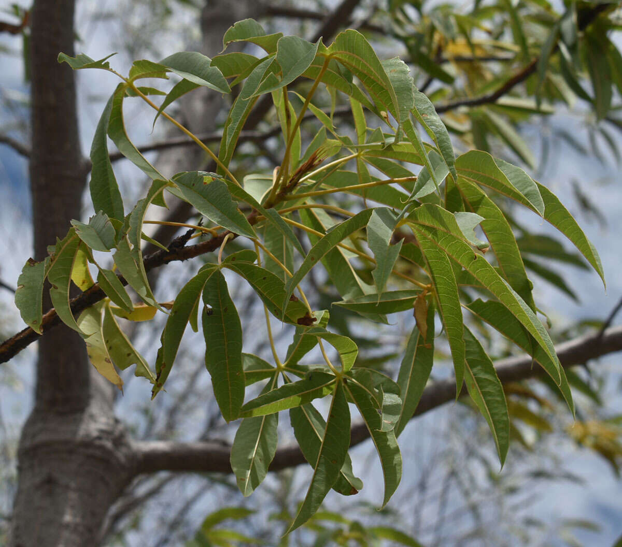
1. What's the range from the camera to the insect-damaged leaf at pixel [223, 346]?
0.481 metres
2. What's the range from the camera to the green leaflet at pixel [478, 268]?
0.451 metres
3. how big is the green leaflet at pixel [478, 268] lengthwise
0.111 metres
